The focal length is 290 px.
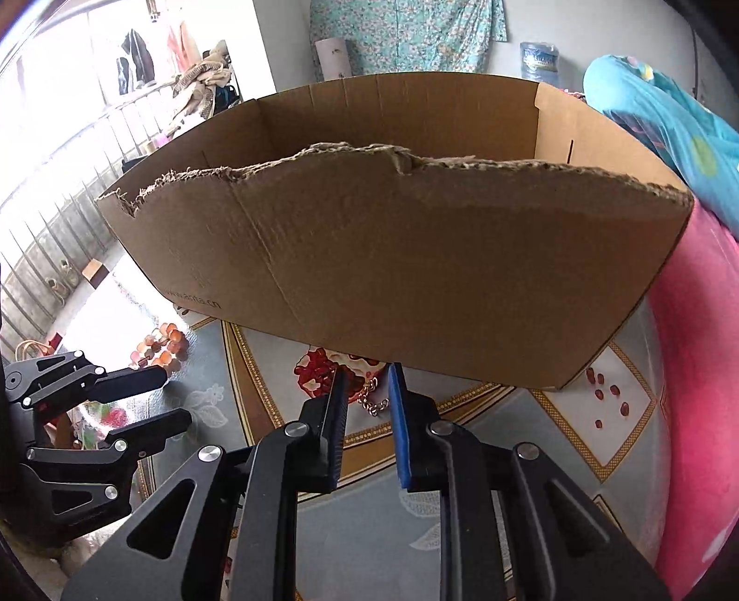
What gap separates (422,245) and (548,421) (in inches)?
4.25

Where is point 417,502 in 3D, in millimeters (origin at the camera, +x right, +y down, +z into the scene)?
(21, 86, 99)

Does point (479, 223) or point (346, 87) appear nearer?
point (479, 223)

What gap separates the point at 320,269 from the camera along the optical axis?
0.333 ft

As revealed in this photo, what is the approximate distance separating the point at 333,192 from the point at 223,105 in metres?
2.25

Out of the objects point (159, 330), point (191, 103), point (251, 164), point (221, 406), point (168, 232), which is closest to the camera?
point (168, 232)

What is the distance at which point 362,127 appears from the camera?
254 mm

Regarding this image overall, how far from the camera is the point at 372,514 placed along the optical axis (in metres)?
0.10

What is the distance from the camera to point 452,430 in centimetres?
7.4

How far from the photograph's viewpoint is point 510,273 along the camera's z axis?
0.246 ft

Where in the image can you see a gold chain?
(369, 404)

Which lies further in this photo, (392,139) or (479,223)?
(392,139)

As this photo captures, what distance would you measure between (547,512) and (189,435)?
0.17 metres

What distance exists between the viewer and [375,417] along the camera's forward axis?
5.06 inches

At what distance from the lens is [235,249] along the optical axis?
108 millimetres

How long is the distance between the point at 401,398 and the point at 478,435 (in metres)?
0.06

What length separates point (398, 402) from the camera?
0.298 ft

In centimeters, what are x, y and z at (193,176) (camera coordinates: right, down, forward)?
(-6.1, -4.4, 8.0)
